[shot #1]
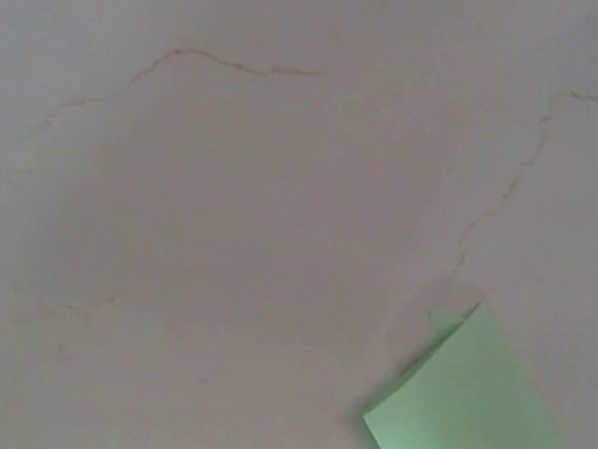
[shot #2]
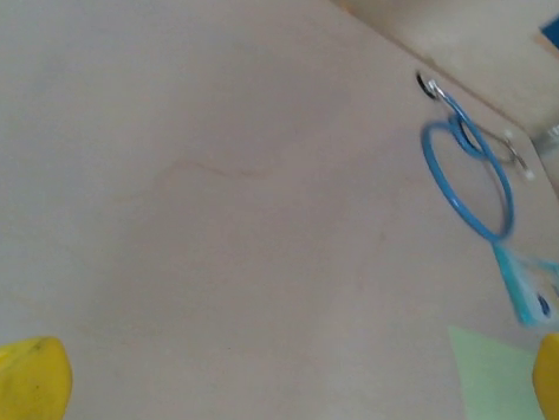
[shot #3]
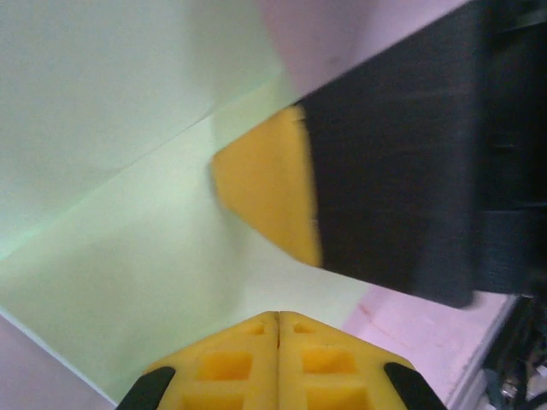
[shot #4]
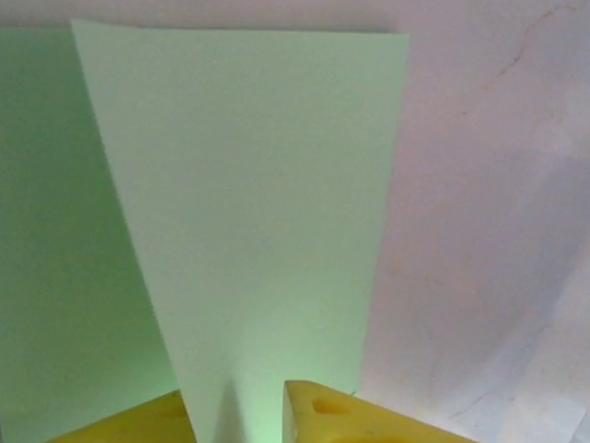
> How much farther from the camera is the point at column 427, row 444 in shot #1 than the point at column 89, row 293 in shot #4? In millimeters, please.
191 millimeters
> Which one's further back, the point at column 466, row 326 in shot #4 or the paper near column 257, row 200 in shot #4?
The point at column 466, row 326 in shot #4
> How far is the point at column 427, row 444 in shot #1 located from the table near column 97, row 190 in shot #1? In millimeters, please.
165 millimeters
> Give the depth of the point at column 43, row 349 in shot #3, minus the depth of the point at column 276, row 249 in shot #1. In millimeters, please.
-194 millimeters
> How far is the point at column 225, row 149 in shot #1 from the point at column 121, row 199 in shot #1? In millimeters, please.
49 millimeters
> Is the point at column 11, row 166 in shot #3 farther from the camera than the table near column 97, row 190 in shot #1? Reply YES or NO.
NO
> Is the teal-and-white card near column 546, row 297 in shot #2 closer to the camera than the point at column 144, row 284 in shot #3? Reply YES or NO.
NO
